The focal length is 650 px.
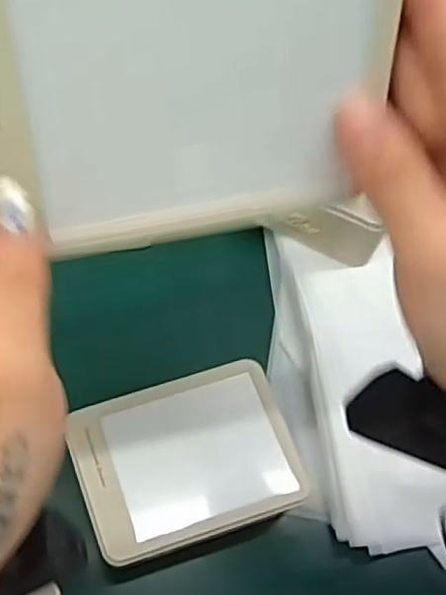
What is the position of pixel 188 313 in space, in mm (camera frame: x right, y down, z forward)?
(-28, 14, 492)

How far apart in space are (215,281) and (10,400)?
0.323 m

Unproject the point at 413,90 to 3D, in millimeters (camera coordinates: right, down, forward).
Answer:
(59, -64, 234)

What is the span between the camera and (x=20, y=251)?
0.202 m

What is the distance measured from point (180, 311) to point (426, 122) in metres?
0.282

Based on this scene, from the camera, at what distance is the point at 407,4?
22.4 cm

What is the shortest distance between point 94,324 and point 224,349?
0.102 metres

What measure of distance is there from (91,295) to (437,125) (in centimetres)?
29.0

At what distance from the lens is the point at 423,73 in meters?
0.229

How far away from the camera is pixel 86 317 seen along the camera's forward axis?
464 millimetres

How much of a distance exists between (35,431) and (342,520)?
306mm

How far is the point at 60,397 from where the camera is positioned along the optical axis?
20.4cm

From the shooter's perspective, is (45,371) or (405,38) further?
(405,38)

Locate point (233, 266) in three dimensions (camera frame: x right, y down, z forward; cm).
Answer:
(0.5, -2.1, 51.5)

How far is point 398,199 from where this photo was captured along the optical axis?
224 millimetres

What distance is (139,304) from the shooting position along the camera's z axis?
48.2 centimetres

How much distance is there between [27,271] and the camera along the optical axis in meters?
0.201

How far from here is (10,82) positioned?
0.639ft
